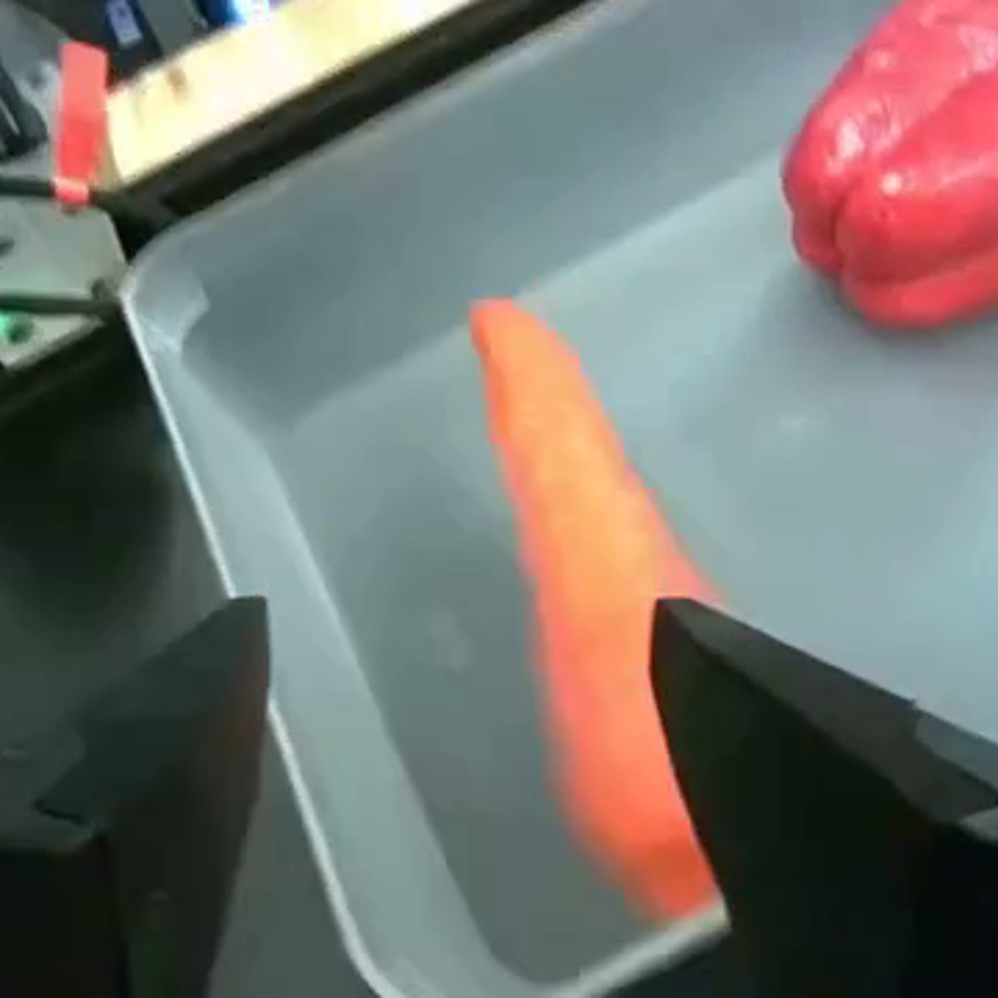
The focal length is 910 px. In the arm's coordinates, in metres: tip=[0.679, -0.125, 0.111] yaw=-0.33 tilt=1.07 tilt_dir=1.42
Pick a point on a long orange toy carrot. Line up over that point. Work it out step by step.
Long orange toy carrot: at (583, 625)
Going straight down, the gripper lands at: (598, 876)
Error right in the image ≈ 0.006 m
Error up in the image ≈ 0.040 m
Image right, in the arm's axes = (cos(yaw), sin(yaw)) = (cos(-0.33), sin(-0.33)) = (0.946, -0.324)
Image up, in the arm's axes = (-sin(yaw), cos(yaw)) = (0.324, 0.946)
Move = error right × image right + error up × image up = 0.006 × (0.946, -0.324) + 0.040 × (0.324, 0.946) = (0.019, 0.036) m
Goal = tip + move = (0.679, -0.125) + (0.019, 0.036) = (0.698, -0.089) m
Length of the move = √(0.019² + 0.036²) = 0.041 m
Lined up to begin with (within 0.02 m)? 0.041 ≥ 0.02, so no
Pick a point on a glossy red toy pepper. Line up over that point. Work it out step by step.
Glossy red toy pepper: at (982, 153)
Going straight down, the gripper lands at: (598, 876)
Error right in the image ≈ 0.105 m
Error up in the image ≈ 0.120 m
Image right, in the arm's axes = (cos(yaw), sin(yaw)) = (cos(-0.33), sin(-0.33)) = (0.946, -0.324)
Image up, in the arm's axes = (-sin(yaw), cos(yaw)) = (0.324, 0.946)
Move = error right × image right + error up × image up = 0.105 × (0.946, -0.324) + 0.120 × (0.324, 0.946) = (0.138, 0.079) m
Goal = tip + move = (0.679, -0.125) + (0.138, 0.079) = (0.817, -0.046) m
Length of the move = √(0.138² + 0.079²) = 0.159 m
Lined up to begin with (within 0.02 m)? 0.159 ≥ 0.02, so no
